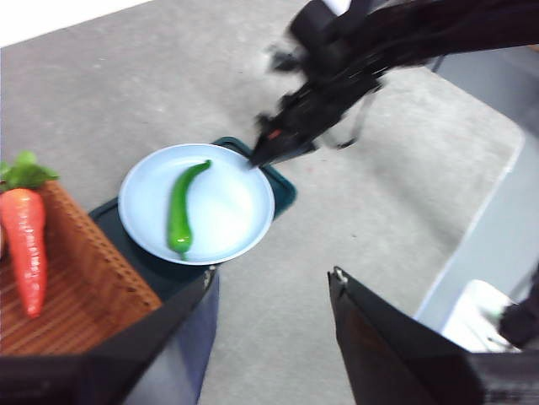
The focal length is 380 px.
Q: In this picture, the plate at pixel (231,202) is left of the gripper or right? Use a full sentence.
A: The plate at pixel (231,202) is positioned to the gripper's left.
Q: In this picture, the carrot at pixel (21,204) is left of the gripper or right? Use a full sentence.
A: The carrot at pixel (21,204) is positioned to the gripper's left.
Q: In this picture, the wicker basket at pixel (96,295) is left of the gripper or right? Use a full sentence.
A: The wicker basket at pixel (96,295) is positioned to the gripper's left.
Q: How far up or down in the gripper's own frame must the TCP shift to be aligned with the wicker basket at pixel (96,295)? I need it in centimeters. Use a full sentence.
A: The gripper's vertical error to the wicker basket at pixel (96,295), expressed in its own frame, is 18 cm down.
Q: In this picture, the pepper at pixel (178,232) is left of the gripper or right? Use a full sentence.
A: The pepper at pixel (178,232) is positioned to the gripper's left.
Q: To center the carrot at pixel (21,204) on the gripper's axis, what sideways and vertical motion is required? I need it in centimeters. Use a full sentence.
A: To line the gripper up with the carrot at pixel (21,204) in its own frame, it should move 28 cm left and 8 cm down.
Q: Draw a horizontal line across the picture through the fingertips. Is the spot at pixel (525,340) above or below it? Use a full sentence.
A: In the picture, the spot at pixel (525,340) is below the fingertips.
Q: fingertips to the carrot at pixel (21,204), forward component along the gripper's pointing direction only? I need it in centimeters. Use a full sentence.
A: The fingertips would draw level with the carrot at pixel (21,204) after a forward move of 28 cm.
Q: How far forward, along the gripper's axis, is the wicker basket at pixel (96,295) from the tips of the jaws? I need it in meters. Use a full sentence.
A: The fingertips would draw level with the wicker basket at pixel (96,295) after a forward move of 0.26 m.
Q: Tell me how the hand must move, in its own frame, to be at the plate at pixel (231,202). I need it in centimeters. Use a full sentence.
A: The fingertips will meet the plate at pixel (231,202) after a gripper-frame move of 6 cm left, 12 cm down and 40 cm forward.
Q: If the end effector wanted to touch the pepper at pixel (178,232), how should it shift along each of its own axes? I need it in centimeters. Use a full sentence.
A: The fingertips will meet the pepper at pixel (178,232) after a gripper-frame move of 12 cm left, 13 cm down and 32 cm forward.
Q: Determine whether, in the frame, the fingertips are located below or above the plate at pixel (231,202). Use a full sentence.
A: In the frame, the fingertips are below the plate at pixel (231,202).
